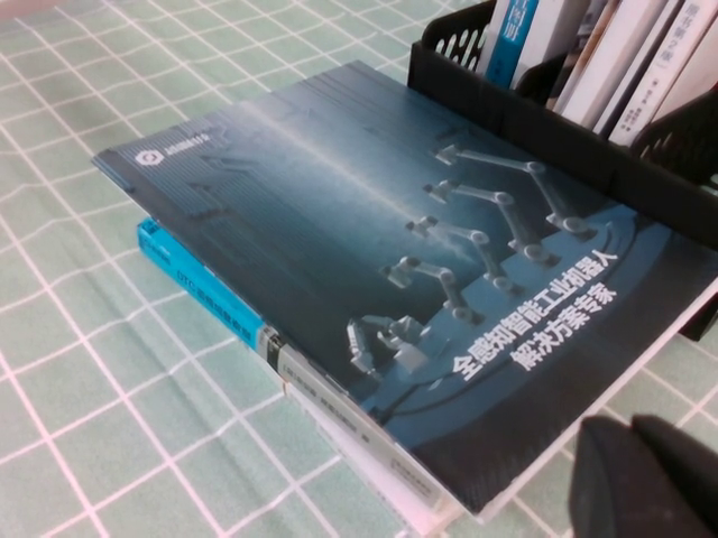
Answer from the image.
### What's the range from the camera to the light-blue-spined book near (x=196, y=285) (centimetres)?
I'd estimate 41.6 centimetres.

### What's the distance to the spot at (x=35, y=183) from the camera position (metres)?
0.521 metres, roughly.

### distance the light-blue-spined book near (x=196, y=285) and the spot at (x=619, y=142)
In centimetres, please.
About 29.6 centimetres, straight-line.

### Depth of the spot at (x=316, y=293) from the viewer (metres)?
Estimated at 0.374 metres.

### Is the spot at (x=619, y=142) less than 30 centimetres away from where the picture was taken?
No

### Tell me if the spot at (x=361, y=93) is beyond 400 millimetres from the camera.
Yes

